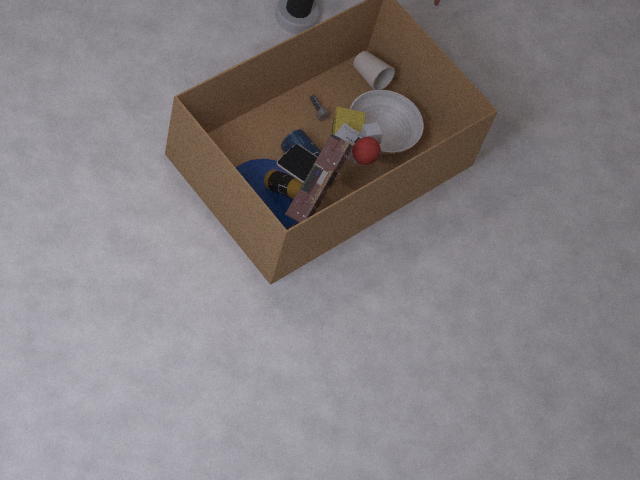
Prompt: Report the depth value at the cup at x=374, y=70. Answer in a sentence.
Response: The depth of the cup at x=374, y=70 is 11.5 feet.

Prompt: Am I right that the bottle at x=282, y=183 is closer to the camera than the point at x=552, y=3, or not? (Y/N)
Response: Y.

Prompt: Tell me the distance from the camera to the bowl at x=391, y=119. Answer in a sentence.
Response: The distance between the lens and the bowl at x=391, y=119 is 11.6 feet.

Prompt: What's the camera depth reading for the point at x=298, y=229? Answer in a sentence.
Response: Measured from the camera, the point at x=298, y=229 is 10.2 feet away.

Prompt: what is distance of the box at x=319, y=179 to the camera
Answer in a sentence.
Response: Measured from the camera, the box at x=319, y=179 is 10.5 feet away.

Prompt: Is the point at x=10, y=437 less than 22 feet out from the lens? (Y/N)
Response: Y.

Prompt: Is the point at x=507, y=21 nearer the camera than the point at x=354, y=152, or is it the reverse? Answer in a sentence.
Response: Of the point at x=507, y=21 and the point at x=354, y=152, nearest the camera position is the point at x=354, y=152.

